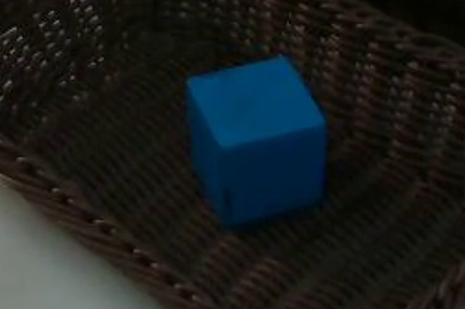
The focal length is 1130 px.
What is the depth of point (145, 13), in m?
0.60
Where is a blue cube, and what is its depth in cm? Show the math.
Location: (258, 126)
Opposite edges: (241, 67), (277, 214)
Size in the image = √((277 - 241)² + (214 - 67)²) = 151 px
Real size ≈ 6.8 cm
Depth = focal length · real size / size in the image = 1130 · 6.8 / 151 = 50.9 cm
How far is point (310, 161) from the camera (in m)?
0.50
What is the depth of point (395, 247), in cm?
50.2
